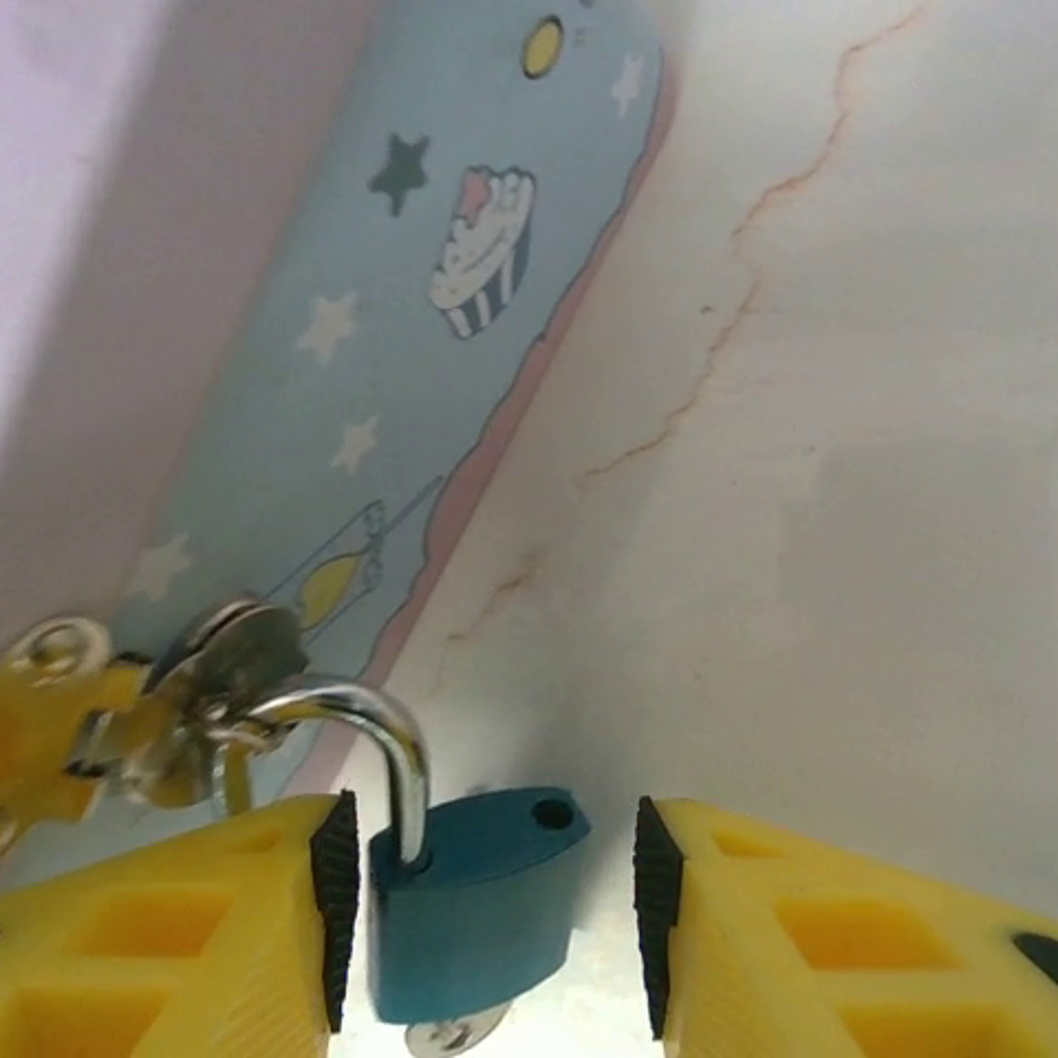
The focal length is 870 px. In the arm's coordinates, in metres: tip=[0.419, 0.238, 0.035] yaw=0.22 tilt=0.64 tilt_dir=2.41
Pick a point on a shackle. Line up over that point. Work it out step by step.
Shackle: at (375, 724)
Spot straight below the gripper: (520, 822)
Offset right in the image ≈ -0.009 m
Offset up in the image ≈ 0.013 m
Image right, in the arm's axes = (cos(yaw), sin(yaw)) = (cos(0.22), sin(0.22)) = (0.976, 0.218)
Image up, in the arm's axes = (-sin(yaw), cos(yaw)) = (-0.218, 0.976)
Move = offset right × image right + offset up × image up = -0.009 × (0.976, 0.218) + 0.013 × (-0.218, 0.976) = (-0.012, 0.011) m
New position = tip + move = (0.419, 0.238) + (-0.012, 0.011) = (0.407, 0.249) m
Distance to move = √((-0.012)² + 0.011²) = 0.016 m
Lined up before moving (within 0.02 m)? 0.016 < 0.02, so yes
